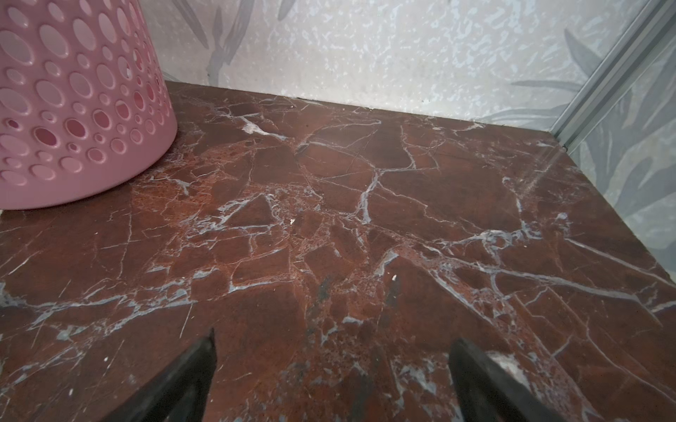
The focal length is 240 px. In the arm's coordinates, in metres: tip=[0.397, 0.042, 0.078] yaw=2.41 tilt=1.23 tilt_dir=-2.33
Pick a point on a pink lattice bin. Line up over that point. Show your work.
Pink lattice bin: pixel (88, 122)
Going straight down, the gripper lands at: (320, 386)
Error right in the image ≈ -0.195 m
Error up in the image ≈ 0.159 m
Image right, in the arm's axes = (cos(yaw), sin(yaw)) = (cos(2.41), sin(2.41)) = (-0.744, 0.668)
Image up, in the arm's axes = (-sin(yaw), cos(yaw)) = (-0.668, -0.744)
Move = error right * image right + error up * image up = -0.195 * (-0.744, 0.668) + 0.159 * (-0.668, -0.744) = (0.039, -0.249) m
Goal = tip + move = (0.397, 0.042) + (0.039, -0.249) = (0.436, -0.207) m
Length of the move = sqrt(0.039^2 + (-0.249)^2) = 0.252 m
Lined up already (within 0.02 m)? 0.252 >= 0.02, so no
